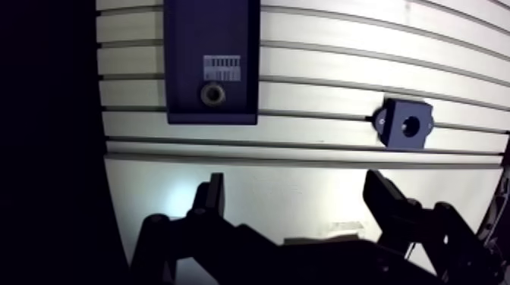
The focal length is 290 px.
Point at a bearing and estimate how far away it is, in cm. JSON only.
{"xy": [211, 95], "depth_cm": 40.0}
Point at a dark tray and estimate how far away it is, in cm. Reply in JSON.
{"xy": [183, 45], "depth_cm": 37.7}
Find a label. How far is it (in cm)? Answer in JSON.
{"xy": [223, 67], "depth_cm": 39.0}
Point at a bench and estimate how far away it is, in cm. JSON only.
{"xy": [319, 69], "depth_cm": 39.6}
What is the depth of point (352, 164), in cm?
45.0
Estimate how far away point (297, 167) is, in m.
0.443
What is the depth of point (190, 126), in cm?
42.9
